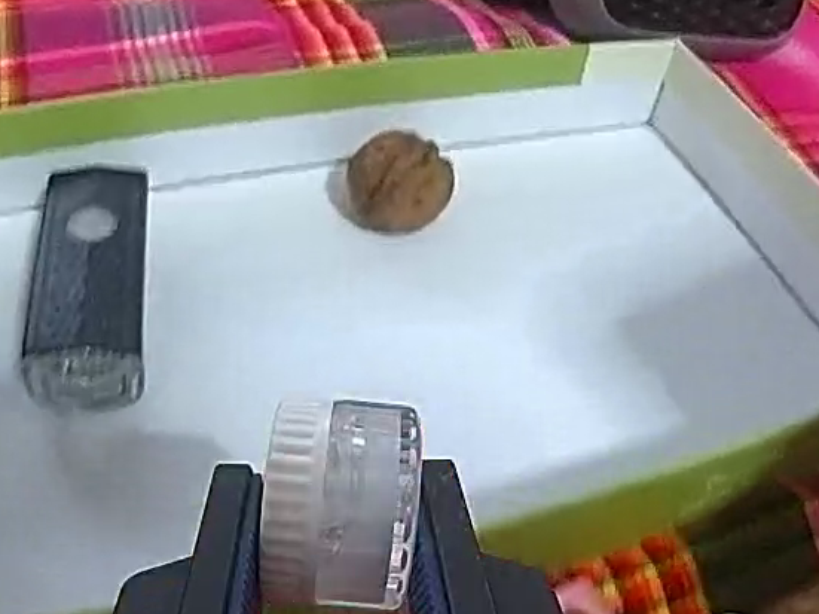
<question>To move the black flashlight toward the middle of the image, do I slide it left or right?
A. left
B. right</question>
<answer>B</answer>
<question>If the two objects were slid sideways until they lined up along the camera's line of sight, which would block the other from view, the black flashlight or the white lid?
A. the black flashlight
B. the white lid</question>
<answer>B</answer>
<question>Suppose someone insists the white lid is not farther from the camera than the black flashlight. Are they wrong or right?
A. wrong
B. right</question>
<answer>B</answer>
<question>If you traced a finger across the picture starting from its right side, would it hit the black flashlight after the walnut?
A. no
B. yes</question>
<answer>B</answer>
